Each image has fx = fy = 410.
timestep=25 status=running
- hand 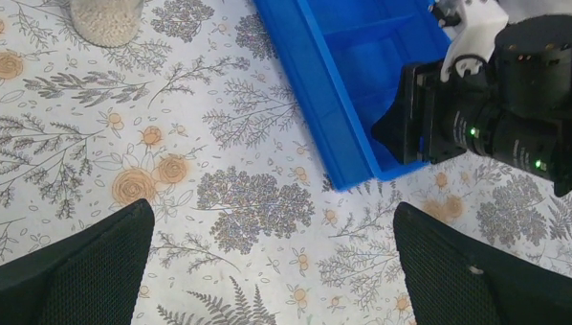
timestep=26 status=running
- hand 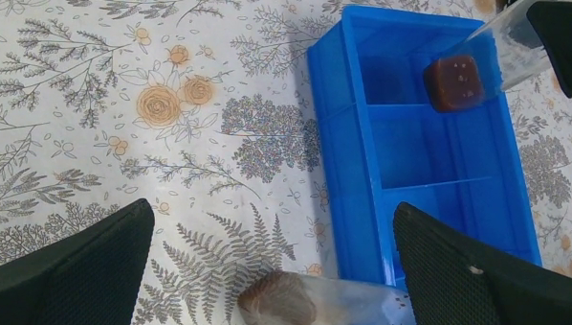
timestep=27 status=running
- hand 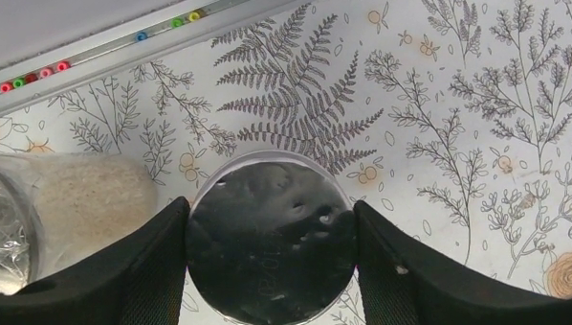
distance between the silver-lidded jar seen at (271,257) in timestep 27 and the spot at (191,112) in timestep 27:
170 mm
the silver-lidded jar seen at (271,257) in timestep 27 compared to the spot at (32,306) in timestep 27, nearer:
the spot at (32,306) in timestep 27
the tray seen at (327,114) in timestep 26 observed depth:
420 mm
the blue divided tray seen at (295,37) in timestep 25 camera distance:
447 mm
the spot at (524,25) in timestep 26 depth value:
328 mm
